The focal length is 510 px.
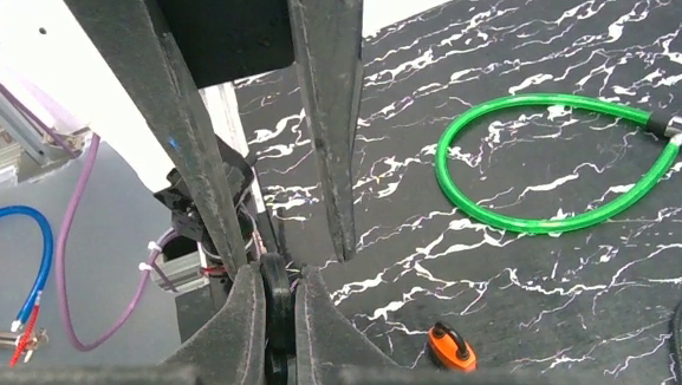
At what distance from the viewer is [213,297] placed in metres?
0.538

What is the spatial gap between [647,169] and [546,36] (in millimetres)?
230

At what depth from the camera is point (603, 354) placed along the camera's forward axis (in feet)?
1.433

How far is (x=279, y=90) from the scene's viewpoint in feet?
2.378

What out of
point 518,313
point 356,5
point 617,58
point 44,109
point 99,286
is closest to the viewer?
point 356,5

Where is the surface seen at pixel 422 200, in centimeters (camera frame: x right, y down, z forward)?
(8.6, 0.9, 56.4)

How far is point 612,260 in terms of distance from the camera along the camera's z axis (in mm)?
484

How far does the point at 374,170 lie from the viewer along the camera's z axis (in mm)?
601

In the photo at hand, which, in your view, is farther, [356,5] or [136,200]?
[136,200]

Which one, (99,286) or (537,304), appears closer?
(537,304)

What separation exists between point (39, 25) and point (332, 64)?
0.348 metres

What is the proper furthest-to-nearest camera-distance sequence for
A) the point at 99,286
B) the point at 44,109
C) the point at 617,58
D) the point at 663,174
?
the point at 44,109, the point at 617,58, the point at 99,286, the point at 663,174

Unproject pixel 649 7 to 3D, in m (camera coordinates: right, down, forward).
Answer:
(0.375, -0.226, 0.673)

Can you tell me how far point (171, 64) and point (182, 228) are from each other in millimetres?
379

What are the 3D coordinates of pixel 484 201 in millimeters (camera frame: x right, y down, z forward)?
(146, 10, 548)

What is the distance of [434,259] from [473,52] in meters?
0.310

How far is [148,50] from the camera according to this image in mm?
125

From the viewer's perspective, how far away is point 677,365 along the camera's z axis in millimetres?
416

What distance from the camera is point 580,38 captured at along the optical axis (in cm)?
66.4

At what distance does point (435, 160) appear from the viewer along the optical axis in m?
0.589

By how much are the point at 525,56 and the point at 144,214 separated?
51.6 cm

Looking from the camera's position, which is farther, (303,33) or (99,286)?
(99,286)

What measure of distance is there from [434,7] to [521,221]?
38.6cm
